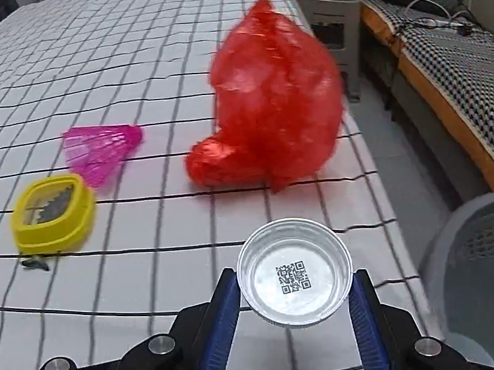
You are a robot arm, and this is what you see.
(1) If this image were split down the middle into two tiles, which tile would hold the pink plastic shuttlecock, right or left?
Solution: left
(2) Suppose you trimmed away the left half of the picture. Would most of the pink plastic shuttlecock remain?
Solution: no
